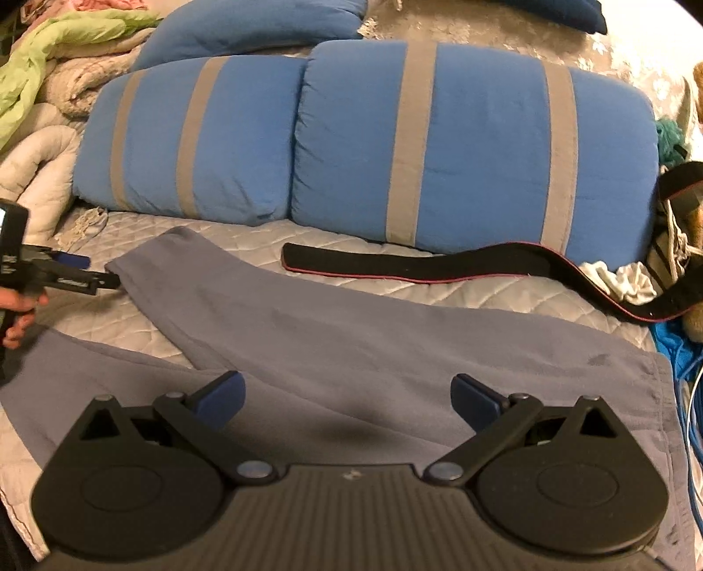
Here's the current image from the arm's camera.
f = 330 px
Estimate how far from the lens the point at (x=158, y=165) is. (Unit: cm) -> 50.1
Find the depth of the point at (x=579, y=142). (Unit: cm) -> 31.9
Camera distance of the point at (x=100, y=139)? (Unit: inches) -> 19.5
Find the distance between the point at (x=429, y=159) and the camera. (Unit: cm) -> 39.6
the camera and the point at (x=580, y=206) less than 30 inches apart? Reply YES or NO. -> YES
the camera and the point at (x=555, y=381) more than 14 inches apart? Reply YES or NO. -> NO
